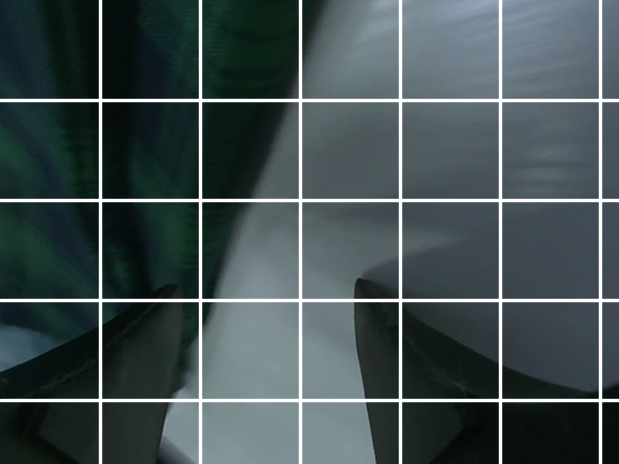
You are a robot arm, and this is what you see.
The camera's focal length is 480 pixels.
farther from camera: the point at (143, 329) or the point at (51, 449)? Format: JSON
{"estimate": "point at (143, 329)"}

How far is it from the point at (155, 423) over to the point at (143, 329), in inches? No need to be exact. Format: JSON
{"estimate_in": 1}

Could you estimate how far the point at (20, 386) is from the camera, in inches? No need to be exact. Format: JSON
{"estimate_in": 3}

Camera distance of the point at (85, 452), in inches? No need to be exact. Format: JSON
{"estimate_in": 3}

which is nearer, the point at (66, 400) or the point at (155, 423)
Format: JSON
{"estimate": "point at (66, 400)"}

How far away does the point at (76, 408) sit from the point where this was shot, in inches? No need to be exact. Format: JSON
{"estimate_in": 3}

